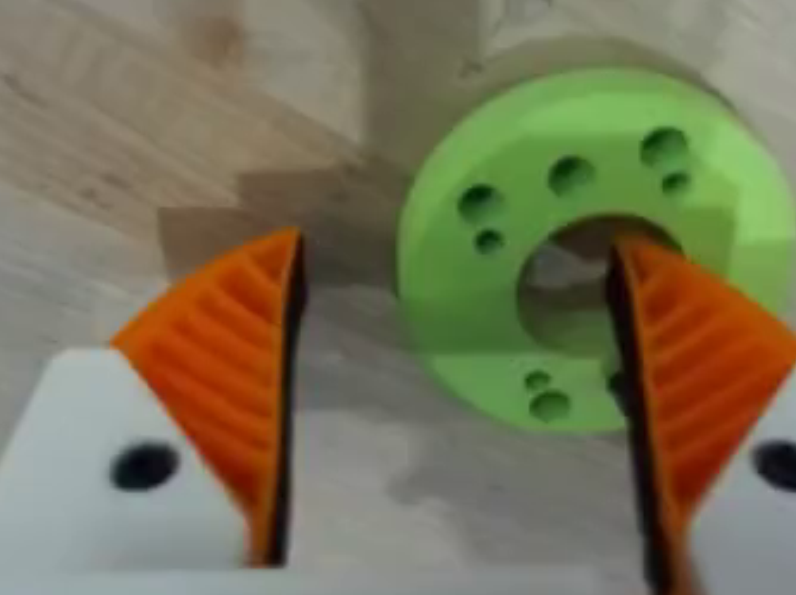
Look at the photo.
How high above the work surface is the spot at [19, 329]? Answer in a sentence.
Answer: It's 0.0 centimeters up.
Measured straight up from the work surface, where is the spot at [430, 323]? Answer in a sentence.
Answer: It's 1.8 centimeters up.
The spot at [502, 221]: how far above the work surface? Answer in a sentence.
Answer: It's 1.9 centimeters up.
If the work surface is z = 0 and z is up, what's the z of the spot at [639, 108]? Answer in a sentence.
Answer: It's 1.9 centimeters up.
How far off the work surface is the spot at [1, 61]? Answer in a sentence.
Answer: It's 0.0 centimeters up.
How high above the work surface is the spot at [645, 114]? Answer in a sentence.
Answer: Its height is 1.9 centimeters.
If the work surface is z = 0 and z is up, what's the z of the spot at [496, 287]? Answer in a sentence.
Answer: Its height is 1.9 centimeters.
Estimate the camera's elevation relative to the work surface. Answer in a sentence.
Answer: It's 17.7 centimeters up.
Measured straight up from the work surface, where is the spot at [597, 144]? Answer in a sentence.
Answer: It's 2.0 centimeters up.
